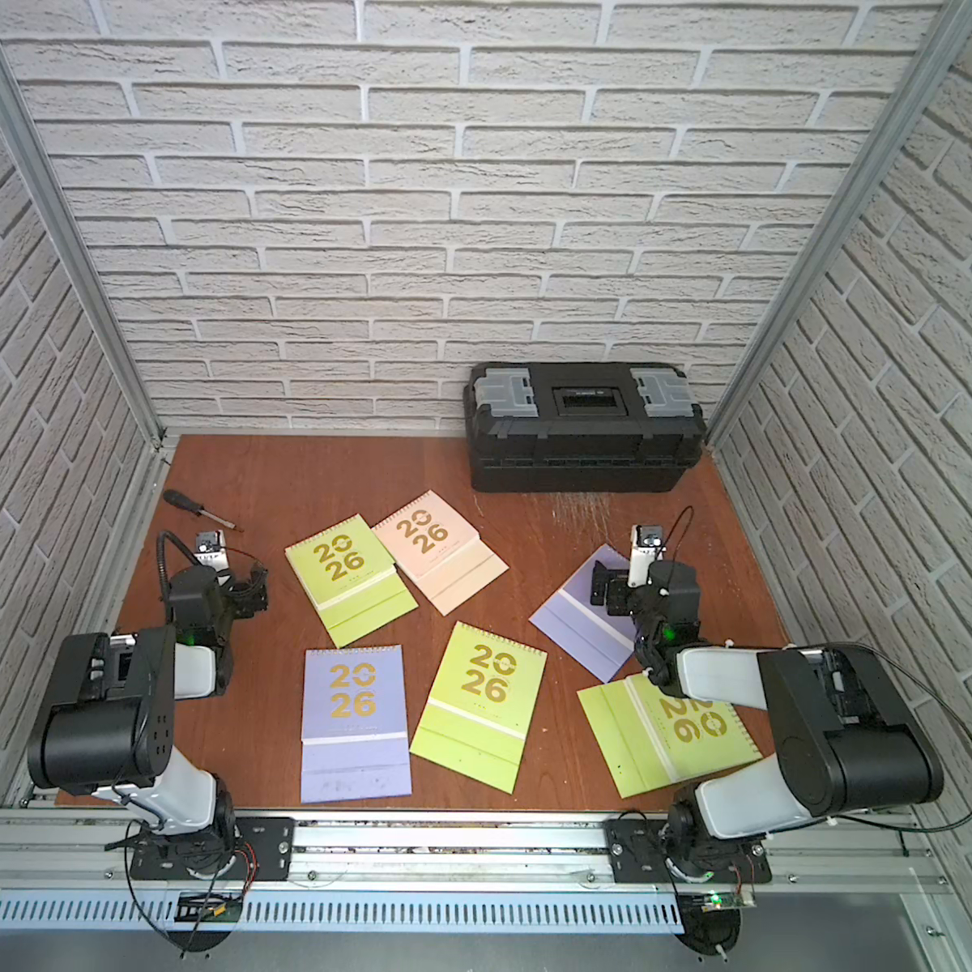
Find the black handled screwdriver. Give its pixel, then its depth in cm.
(177, 500), 110.9 cm
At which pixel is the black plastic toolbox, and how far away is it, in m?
(531, 426), 1.014 m
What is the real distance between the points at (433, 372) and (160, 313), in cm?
51.6
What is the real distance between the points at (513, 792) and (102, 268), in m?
1.045
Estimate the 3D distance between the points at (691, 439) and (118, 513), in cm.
107.2
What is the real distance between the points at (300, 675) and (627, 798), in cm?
49.5
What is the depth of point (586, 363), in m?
1.147
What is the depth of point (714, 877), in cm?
73.2
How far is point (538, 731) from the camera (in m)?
0.857
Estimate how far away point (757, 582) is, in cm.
101.8
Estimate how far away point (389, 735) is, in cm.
83.7
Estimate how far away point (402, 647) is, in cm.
92.5
